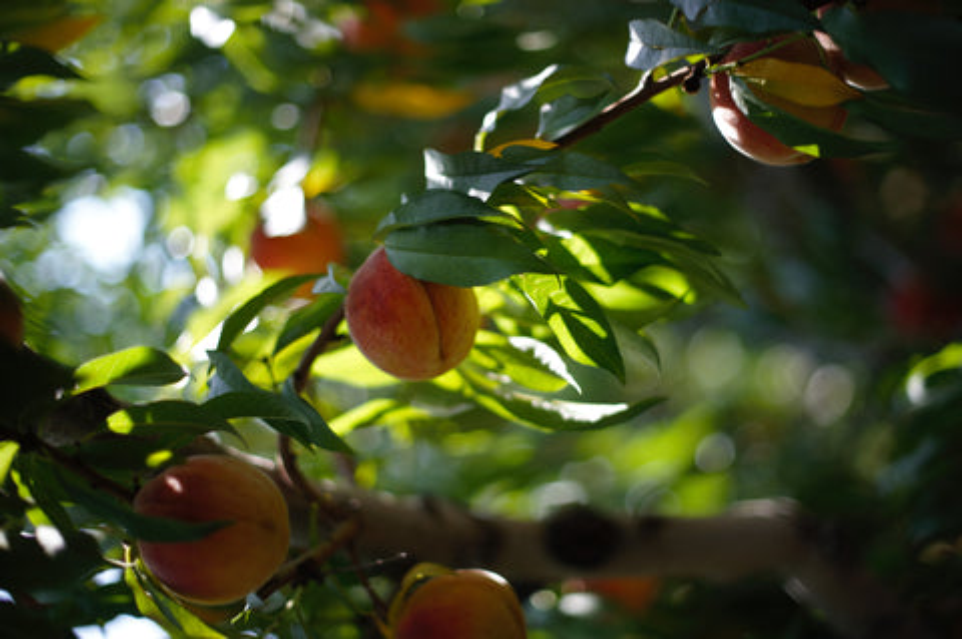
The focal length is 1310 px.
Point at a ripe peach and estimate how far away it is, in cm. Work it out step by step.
Location: (225, 545)
Endpoints: (197, 455), (235, 599)
Size in pixels = sqrt((235 - 197)^2 + (599 - 455)^2) = 149 px
Physical size: about 6.8 cm
Distance from the camera = focal length * physical size / size in pixels = 1310 * 6.8 / 149 = 59.8 cm
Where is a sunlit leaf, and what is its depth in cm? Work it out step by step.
Location: (552, 407)
Endpoints: (471, 397), (656, 405)
Size in pixels = sqrt((656 - 471)^2 + (405 - 397)^2) = 185 px
Physical size: about 9.2 cm
Distance from the camera = focal length * physical size / size in pixels = 1310 * 9.2 / 185 = 65.1 cm
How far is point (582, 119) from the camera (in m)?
0.62
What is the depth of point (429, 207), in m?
0.57
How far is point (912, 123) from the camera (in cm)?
55.6
